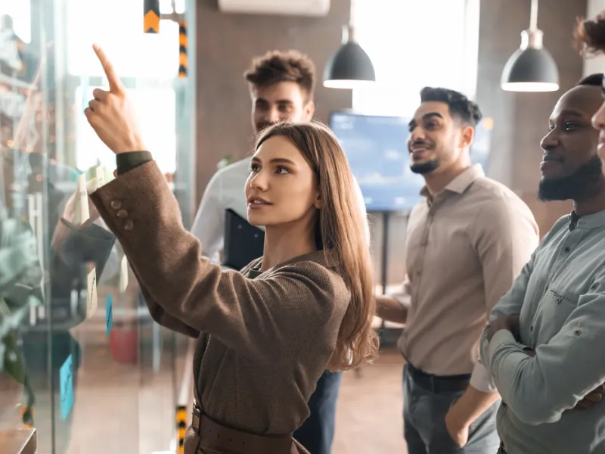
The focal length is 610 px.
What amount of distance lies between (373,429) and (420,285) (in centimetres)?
204

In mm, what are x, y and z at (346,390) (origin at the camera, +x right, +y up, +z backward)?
(320, -1179, -4430)

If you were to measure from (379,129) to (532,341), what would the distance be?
13.7ft

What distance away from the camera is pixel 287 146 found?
1.15 m

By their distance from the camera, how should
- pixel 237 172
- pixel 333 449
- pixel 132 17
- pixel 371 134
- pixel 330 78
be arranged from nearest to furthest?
pixel 132 17 → pixel 237 172 → pixel 333 449 → pixel 330 78 → pixel 371 134

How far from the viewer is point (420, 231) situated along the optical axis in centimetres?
203

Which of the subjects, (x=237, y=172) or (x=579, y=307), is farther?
(x=237, y=172)

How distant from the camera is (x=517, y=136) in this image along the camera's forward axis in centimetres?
566

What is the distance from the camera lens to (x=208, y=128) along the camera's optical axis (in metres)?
5.33

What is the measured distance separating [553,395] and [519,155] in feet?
16.5

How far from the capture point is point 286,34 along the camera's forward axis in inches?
211

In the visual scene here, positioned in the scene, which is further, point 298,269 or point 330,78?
point 330,78

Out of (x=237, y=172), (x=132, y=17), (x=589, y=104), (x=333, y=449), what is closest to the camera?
(x=589, y=104)

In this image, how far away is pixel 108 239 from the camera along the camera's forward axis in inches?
51.8

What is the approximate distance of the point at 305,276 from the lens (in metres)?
1.04

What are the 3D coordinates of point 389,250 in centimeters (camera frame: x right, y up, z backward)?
(79, -21, -551)

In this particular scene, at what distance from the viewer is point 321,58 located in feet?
17.7

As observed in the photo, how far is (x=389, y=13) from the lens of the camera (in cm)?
572

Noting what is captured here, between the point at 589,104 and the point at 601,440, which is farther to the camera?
the point at 589,104

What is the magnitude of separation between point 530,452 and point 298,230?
59 cm

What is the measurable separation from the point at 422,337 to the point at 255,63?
3.70 feet

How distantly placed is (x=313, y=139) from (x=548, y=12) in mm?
5390

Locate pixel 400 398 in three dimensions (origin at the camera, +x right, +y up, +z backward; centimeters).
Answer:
(68, -120, -427)
